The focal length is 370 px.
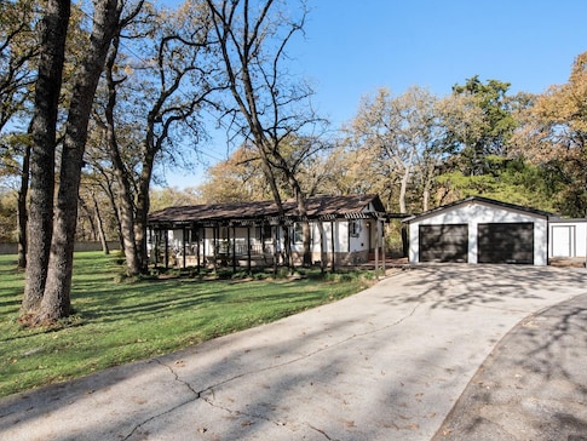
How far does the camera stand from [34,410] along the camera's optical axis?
3.33 metres

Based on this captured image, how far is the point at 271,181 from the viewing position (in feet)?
51.1

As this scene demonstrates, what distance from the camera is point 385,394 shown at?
3.43 meters

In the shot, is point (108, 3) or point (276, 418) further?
point (108, 3)

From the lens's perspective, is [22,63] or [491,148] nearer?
[22,63]

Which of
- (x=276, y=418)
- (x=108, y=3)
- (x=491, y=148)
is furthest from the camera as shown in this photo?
(x=491, y=148)

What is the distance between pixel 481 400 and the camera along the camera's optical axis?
3.29 m

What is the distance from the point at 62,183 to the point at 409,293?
25.6ft

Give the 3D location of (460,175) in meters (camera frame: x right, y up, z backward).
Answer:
(12.60, 3.38, -27.77)

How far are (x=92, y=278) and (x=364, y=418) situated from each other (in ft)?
49.9

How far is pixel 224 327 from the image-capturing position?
6.06 meters

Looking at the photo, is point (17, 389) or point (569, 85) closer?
point (17, 389)

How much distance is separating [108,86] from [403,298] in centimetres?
1315

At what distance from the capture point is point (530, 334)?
5.26m

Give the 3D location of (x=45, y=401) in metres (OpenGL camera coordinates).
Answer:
(-2.30, -1.68, -3.50)

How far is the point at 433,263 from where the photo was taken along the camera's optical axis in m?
17.7

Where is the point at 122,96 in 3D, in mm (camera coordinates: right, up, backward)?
(-7901, 5740, -18011)

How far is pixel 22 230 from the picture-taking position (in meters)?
18.2

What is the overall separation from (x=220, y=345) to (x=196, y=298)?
4720 mm

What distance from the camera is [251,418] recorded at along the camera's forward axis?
3.03m

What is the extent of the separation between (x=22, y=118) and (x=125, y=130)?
482 centimetres

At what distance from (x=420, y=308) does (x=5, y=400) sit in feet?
21.5

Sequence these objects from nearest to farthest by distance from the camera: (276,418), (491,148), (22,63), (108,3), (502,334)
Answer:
(276,418), (502,334), (108,3), (22,63), (491,148)
